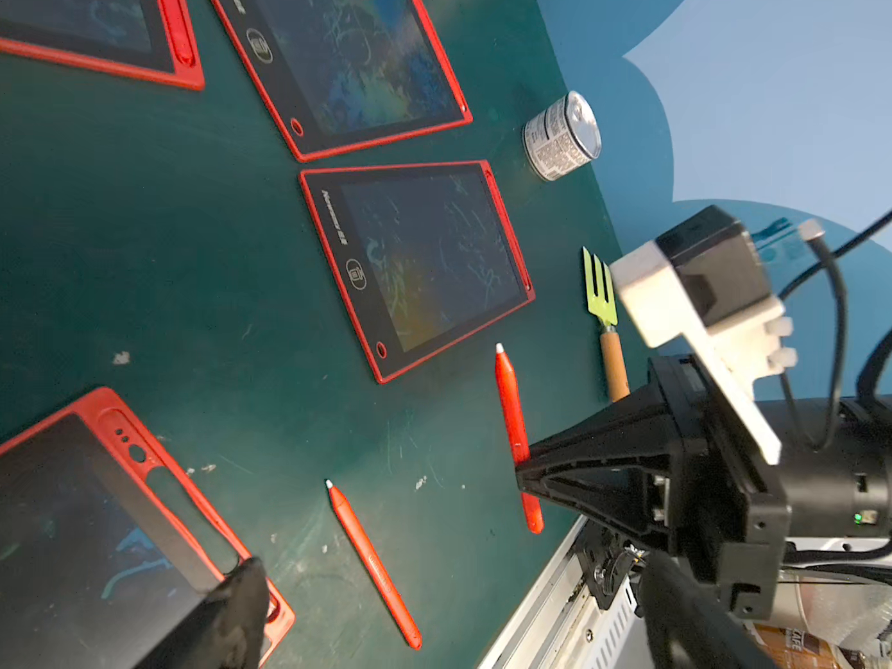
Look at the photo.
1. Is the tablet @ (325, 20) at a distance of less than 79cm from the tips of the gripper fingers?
yes
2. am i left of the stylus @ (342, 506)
no
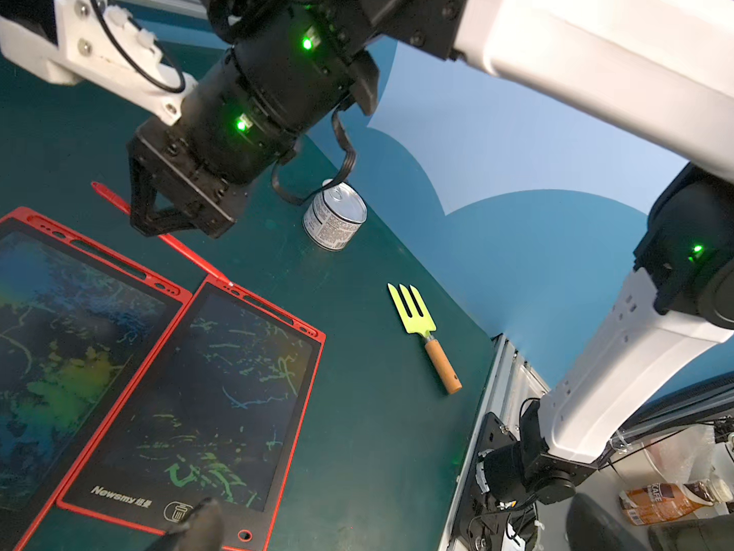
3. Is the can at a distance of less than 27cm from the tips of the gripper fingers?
no
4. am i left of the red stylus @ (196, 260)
no
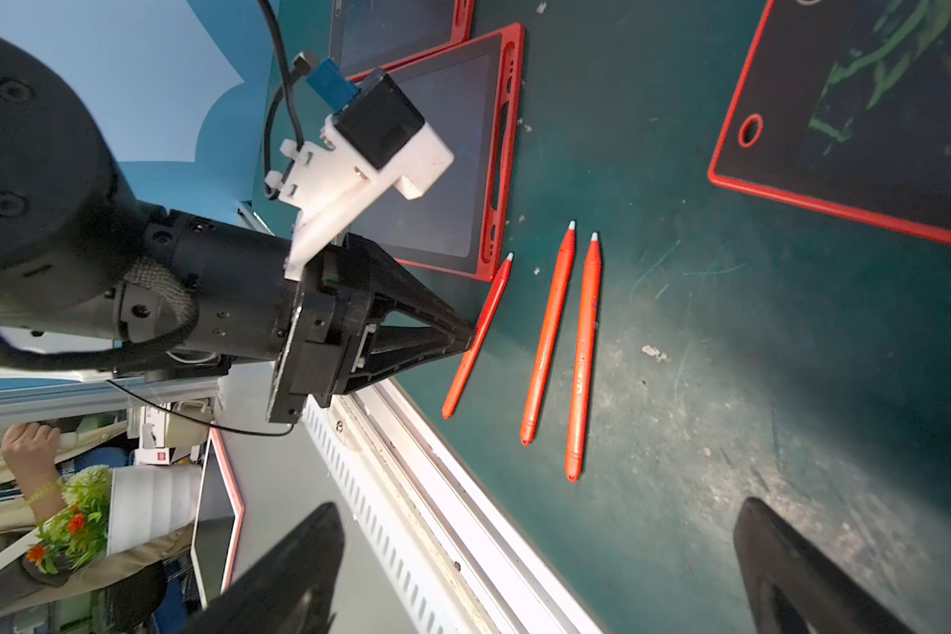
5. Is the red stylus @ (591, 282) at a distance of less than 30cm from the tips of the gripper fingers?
yes
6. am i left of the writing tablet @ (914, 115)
yes
